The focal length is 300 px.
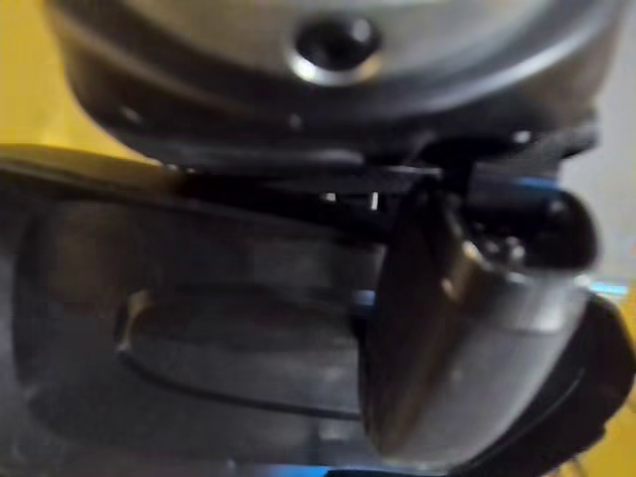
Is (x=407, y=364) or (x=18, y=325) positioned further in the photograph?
(x=18, y=325)

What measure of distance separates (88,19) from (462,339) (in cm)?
7.7

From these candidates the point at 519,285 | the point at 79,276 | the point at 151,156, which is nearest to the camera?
the point at 519,285

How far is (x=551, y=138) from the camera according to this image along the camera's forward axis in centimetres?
4.9

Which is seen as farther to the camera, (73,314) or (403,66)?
(73,314)

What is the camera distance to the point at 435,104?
4.8cm

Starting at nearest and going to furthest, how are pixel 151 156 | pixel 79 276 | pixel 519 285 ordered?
pixel 519 285 < pixel 151 156 < pixel 79 276

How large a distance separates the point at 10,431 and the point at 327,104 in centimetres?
16.8

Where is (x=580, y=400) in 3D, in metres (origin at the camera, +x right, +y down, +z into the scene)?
(0.097, 0.057, 0.114)

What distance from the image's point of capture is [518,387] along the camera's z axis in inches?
2.02

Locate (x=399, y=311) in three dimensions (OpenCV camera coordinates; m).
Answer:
(0.014, 0.012, 0.062)

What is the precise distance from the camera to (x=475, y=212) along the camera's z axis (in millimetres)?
50

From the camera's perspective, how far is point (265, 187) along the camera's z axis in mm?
81

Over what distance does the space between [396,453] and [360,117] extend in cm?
7.2

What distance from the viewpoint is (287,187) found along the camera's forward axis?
78mm

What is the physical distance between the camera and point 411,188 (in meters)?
0.061

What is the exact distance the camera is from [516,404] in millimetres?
54

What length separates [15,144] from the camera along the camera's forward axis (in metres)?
0.090

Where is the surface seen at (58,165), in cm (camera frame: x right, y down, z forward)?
(-7.8, -2.5, 8.4)

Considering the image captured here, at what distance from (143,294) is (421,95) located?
9.7 cm

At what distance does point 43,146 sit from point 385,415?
0.419 ft

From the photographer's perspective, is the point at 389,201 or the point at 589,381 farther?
the point at 589,381

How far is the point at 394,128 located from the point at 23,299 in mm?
126
